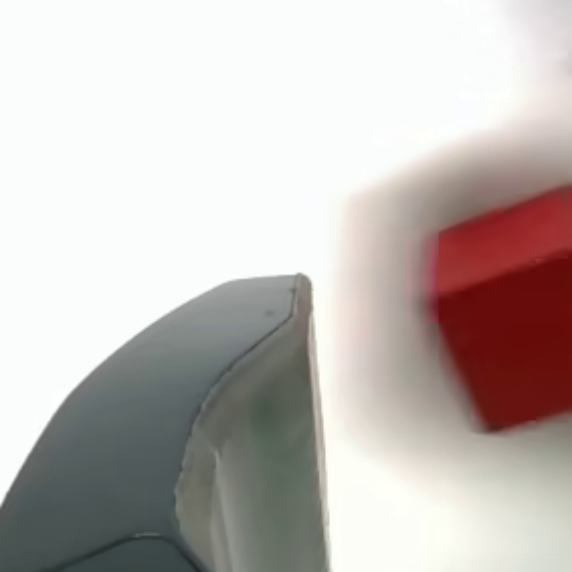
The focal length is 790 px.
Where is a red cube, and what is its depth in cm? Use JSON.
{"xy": [522, 294], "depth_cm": 17.3}
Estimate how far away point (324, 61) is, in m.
0.193
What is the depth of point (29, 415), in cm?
27.2
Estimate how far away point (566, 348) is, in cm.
17.7
